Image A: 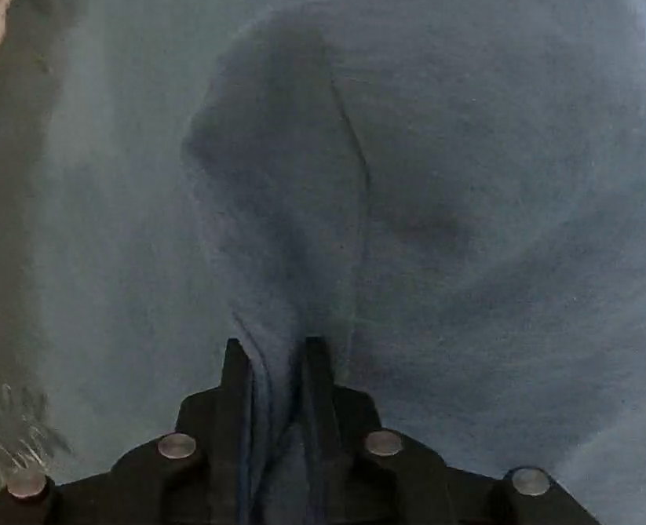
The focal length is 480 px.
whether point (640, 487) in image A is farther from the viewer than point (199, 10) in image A nope
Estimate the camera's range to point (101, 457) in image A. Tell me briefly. It's 24.9 cm away.
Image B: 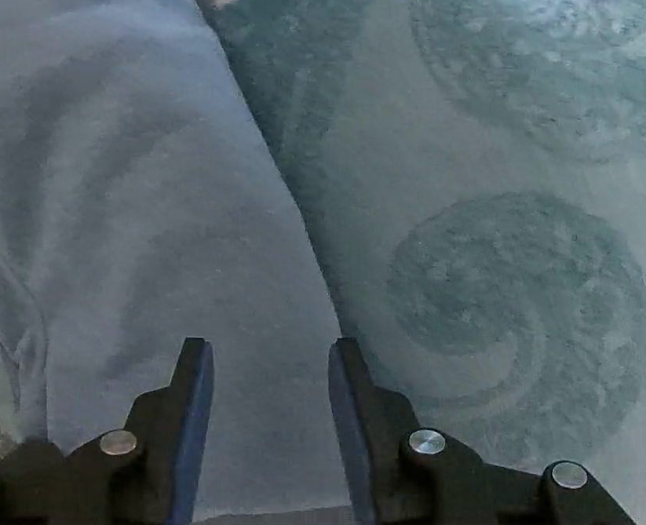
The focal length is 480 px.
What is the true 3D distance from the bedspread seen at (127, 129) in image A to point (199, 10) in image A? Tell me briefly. Just about 7.1 cm.
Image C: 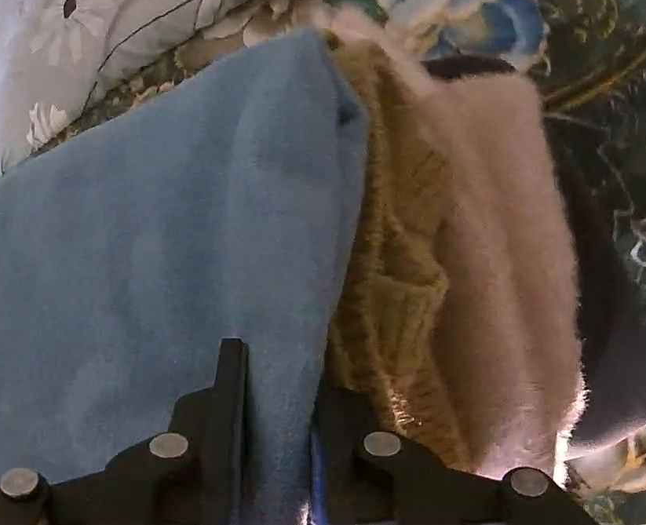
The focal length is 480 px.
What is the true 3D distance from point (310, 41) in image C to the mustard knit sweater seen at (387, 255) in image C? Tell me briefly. Just about 6.7 cm.
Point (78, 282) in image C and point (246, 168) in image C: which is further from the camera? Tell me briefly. Point (78, 282) in image C sits farther back.
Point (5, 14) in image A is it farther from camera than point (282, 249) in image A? yep
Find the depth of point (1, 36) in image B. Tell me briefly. Maybe 13.3 cm.
